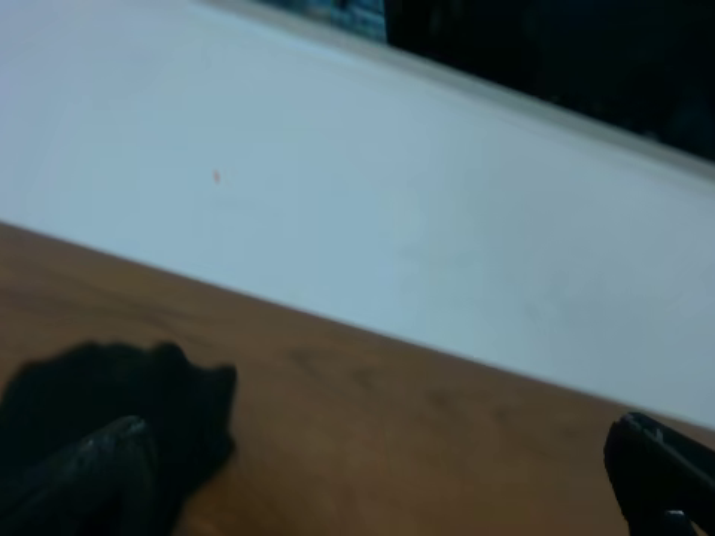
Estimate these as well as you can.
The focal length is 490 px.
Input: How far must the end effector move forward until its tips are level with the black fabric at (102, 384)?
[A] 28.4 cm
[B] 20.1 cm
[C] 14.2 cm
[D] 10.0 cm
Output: A
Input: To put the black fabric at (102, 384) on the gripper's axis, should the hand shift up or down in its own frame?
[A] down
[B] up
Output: A
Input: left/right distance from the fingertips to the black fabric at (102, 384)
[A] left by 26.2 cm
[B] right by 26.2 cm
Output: A
